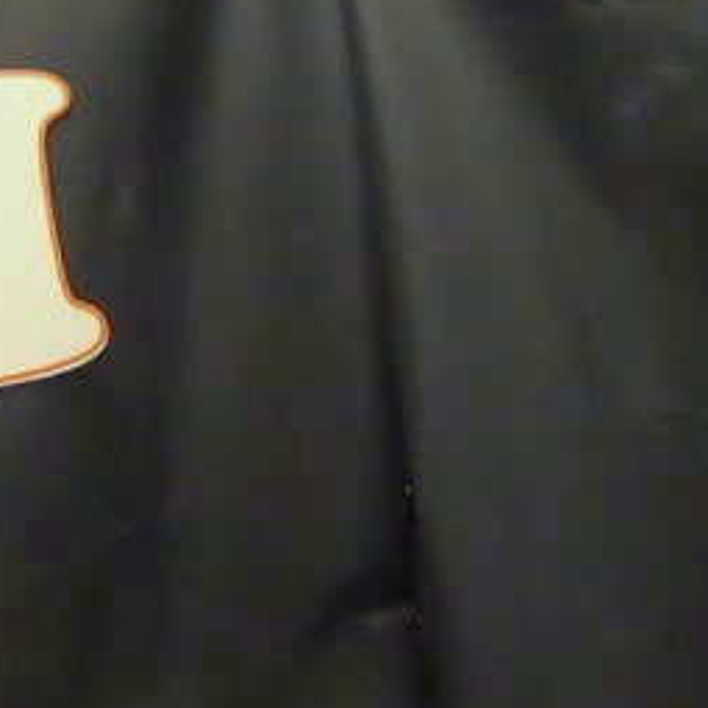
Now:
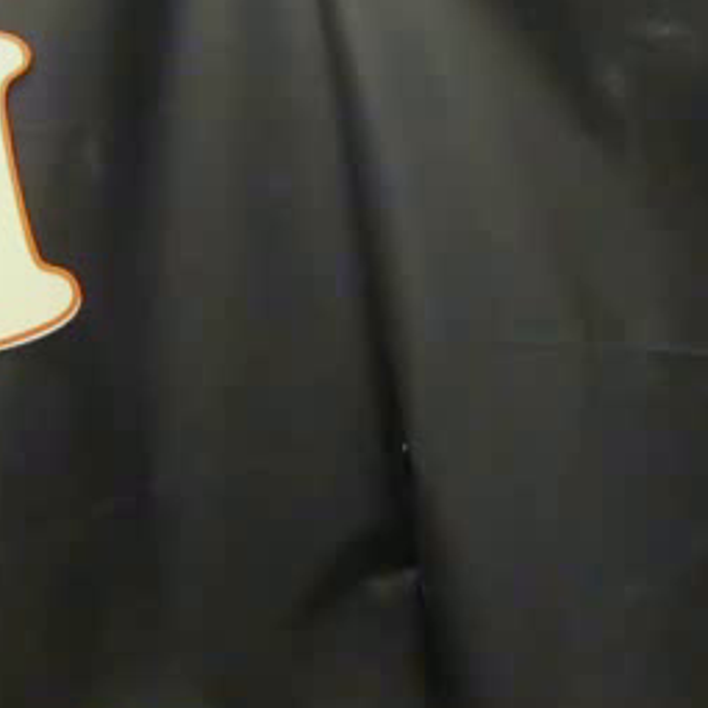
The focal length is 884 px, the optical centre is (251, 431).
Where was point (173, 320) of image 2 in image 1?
[194, 358]
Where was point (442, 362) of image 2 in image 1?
[450, 408]
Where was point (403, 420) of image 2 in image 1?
[410, 462]
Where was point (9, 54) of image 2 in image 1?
[50, 93]
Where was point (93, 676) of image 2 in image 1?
[100, 694]
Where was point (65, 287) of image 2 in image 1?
[93, 323]
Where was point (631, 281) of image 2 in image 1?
[634, 340]
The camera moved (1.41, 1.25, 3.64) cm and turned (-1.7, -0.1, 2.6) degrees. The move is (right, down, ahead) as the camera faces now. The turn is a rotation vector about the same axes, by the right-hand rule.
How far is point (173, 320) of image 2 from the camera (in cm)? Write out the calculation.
Same point in image 1: (194, 358)
Lens distortion: too large to triangulate
Depth: about 78.9 cm
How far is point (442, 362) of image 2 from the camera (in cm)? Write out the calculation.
Same point in image 1: (450, 408)
Lens distortion: too large to triangulate
Depth: about 75.4 cm
